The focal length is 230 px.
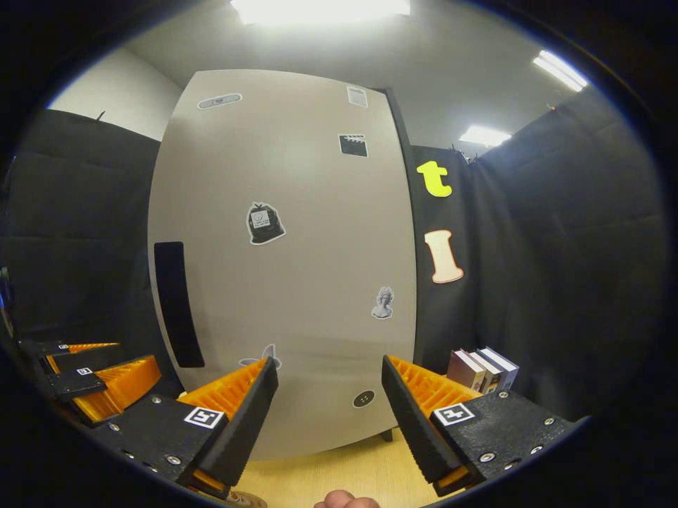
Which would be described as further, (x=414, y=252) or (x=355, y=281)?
(x=414, y=252)

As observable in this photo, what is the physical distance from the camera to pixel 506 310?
0.753 m

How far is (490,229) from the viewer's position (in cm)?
90.2

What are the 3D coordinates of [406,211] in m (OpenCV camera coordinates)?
(0.101, -0.073, 0.323)

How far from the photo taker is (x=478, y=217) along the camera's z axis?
0.963 metres

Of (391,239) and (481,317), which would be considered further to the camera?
(481,317)

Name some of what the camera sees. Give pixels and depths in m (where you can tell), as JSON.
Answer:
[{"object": "books", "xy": [477, 372], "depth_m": 0.362}, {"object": "stickers", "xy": [264, 223]}]

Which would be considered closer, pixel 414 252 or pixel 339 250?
pixel 339 250

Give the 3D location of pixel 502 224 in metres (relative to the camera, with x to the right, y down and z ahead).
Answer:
(0.761, -0.162, 0.839)

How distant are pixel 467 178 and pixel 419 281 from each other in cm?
109.5

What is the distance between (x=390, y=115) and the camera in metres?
0.324

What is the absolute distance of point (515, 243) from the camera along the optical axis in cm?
76.5

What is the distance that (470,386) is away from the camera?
0.371m

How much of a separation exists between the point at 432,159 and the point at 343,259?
3.959ft

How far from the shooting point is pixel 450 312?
87.4 cm

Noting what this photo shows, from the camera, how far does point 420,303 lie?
334 mm

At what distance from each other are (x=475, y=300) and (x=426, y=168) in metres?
0.824

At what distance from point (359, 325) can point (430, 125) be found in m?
1.629
